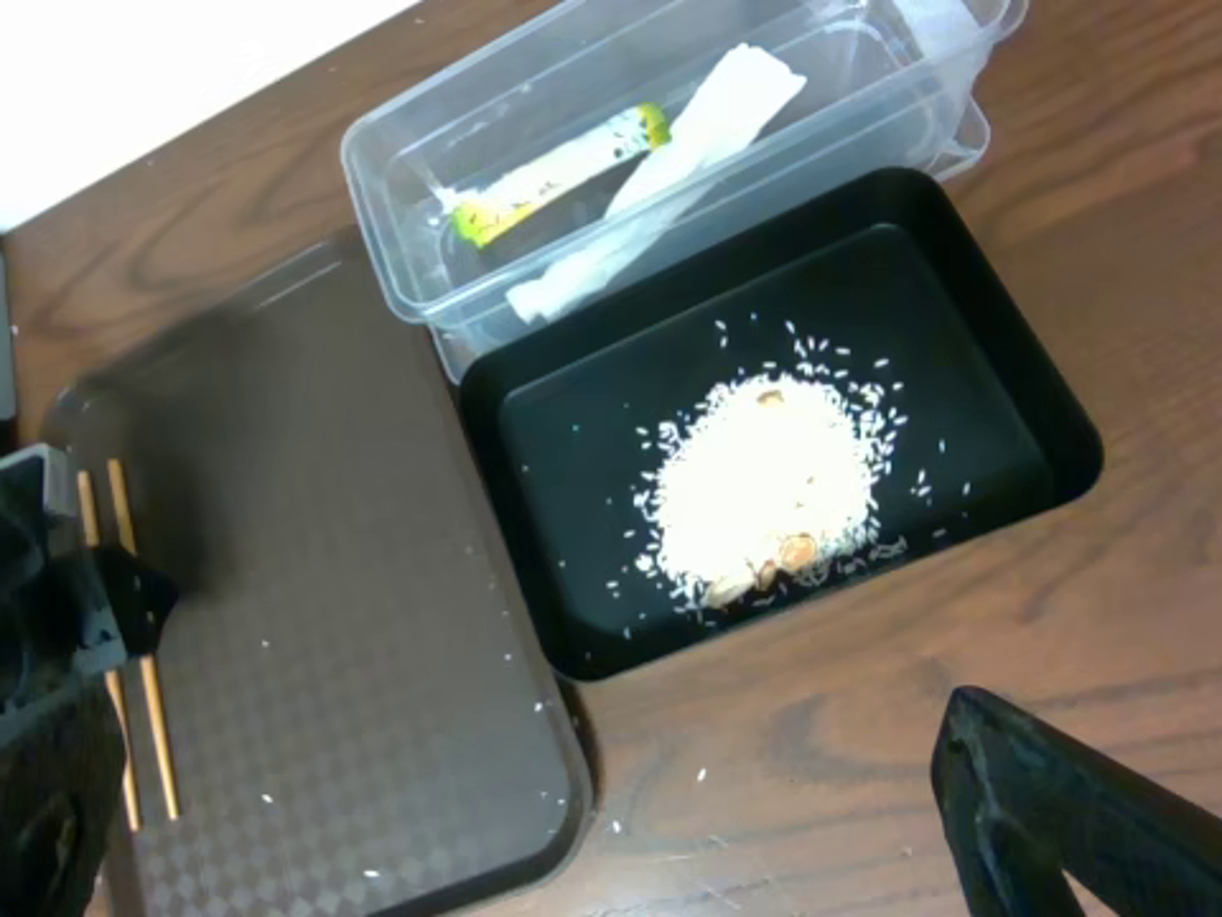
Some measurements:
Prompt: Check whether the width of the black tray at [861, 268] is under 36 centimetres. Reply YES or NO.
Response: YES

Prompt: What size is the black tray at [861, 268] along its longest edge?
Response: around 28.0 centimetres

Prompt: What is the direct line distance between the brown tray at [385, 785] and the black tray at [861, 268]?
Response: around 38.4 centimetres

